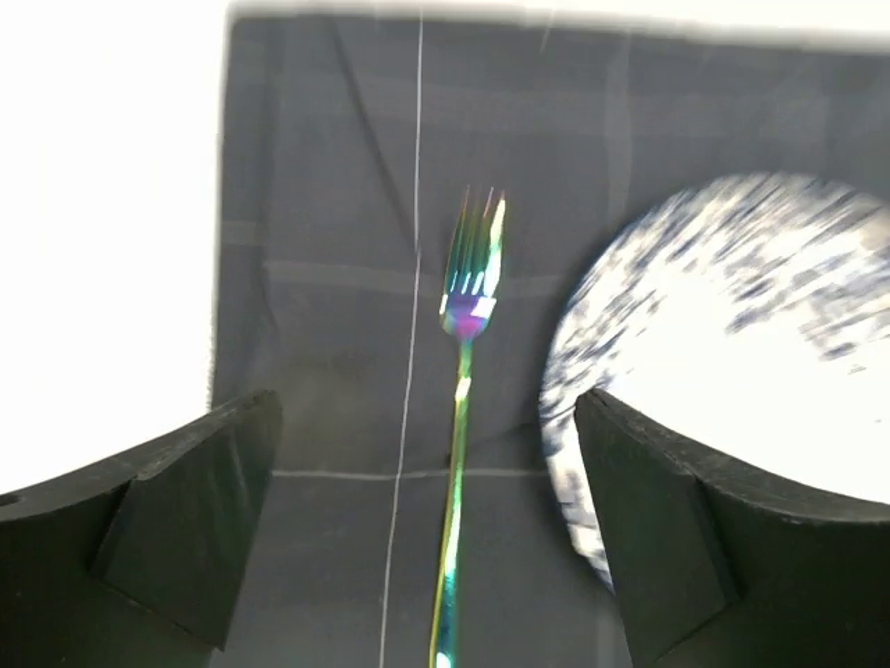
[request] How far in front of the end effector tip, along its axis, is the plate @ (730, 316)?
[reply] 98 mm
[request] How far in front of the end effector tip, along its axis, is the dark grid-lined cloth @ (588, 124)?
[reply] 179 mm
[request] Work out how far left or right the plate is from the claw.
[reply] 147 mm to the right
